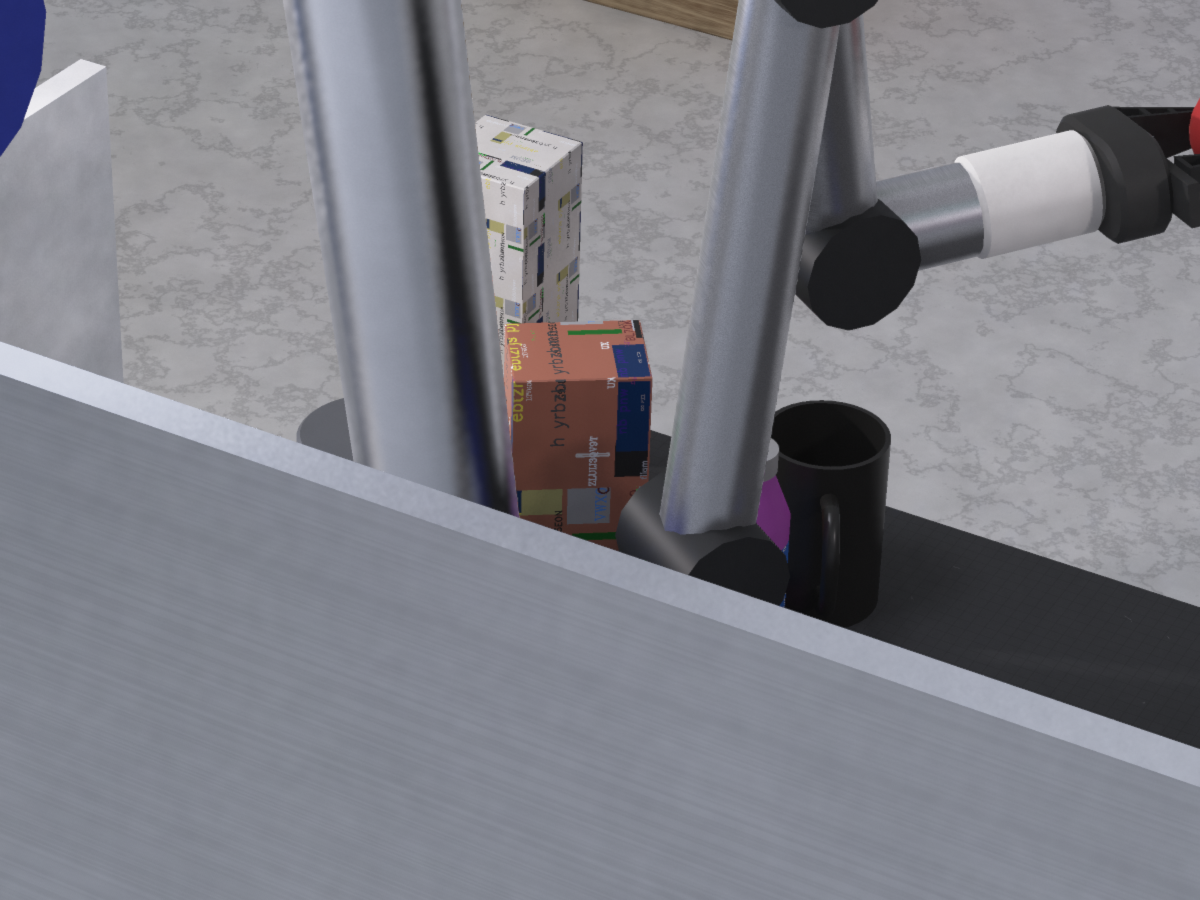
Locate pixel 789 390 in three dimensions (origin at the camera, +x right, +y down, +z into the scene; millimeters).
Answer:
(185, -58, 3474)

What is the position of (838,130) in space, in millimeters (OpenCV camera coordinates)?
(110, -147, 1646)

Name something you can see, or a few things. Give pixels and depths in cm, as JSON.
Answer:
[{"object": "box", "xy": [578, 422], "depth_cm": 201.2}]

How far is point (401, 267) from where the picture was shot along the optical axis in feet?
5.08

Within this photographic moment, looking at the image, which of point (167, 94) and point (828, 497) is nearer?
point (828, 497)

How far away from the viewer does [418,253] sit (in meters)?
1.55

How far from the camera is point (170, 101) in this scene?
3.95 m

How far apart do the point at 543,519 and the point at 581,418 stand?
0.07m

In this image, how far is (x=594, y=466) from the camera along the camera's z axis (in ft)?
6.66

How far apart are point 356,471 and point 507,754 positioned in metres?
0.12

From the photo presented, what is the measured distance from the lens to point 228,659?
1.44 meters

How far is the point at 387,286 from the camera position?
155.8 centimetres

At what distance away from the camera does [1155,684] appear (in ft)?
6.50

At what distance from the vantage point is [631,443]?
202.3 cm

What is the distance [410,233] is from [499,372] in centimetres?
11.3

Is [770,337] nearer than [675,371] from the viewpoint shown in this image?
Yes

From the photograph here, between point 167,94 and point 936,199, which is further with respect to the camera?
point 167,94

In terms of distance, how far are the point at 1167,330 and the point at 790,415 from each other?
1647 mm
